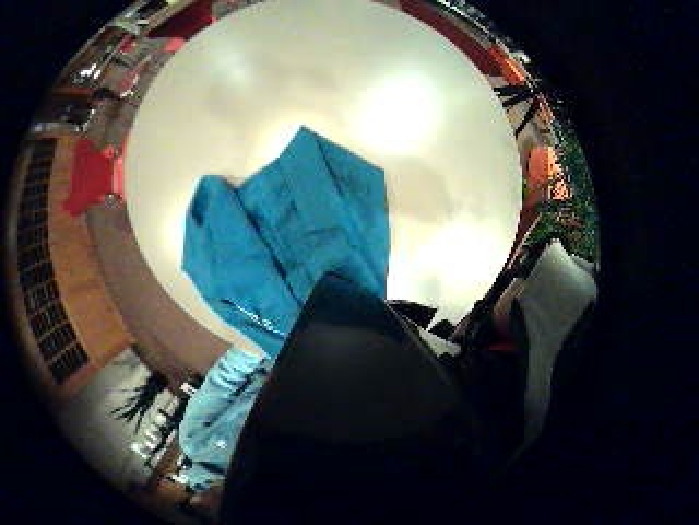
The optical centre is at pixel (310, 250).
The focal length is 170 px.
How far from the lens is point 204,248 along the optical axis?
0.22 meters

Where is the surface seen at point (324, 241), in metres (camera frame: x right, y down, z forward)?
(0.016, -0.011, 0.192)

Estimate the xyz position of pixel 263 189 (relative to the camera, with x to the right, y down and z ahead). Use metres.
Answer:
(-0.056, -0.074, 0.190)

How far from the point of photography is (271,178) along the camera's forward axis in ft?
0.61

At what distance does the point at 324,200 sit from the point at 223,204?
12.6cm

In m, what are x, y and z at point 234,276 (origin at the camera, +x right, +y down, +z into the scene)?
(-0.100, 0.034, 0.212)

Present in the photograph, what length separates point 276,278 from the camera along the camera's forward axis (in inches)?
8.13

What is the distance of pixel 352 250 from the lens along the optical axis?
0.18m

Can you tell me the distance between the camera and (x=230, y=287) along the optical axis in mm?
220

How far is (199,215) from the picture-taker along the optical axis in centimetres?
21.6

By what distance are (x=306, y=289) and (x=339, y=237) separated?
0.245 feet

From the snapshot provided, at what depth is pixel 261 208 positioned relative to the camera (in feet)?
0.64

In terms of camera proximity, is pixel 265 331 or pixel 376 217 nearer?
pixel 376 217

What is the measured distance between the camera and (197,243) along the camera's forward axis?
224 mm

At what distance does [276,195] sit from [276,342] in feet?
0.70

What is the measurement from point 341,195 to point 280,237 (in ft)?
0.28

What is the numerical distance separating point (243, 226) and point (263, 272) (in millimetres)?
62

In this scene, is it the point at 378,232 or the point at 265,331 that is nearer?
the point at 378,232

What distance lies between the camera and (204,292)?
24.6 cm
